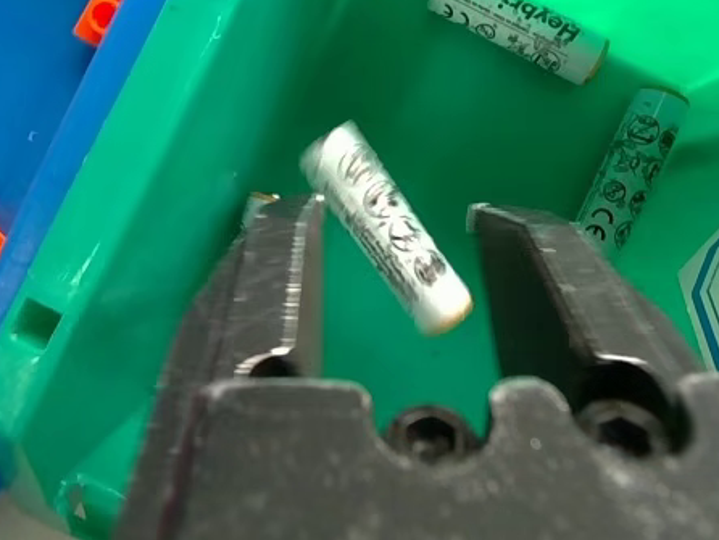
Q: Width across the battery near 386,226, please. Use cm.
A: 1.4 cm
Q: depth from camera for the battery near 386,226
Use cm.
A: 13.3 cm
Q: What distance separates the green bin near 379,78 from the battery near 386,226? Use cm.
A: 6.9 cm
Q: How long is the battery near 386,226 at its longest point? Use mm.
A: 48 mm
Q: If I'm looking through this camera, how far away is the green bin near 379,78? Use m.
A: 0.188 m
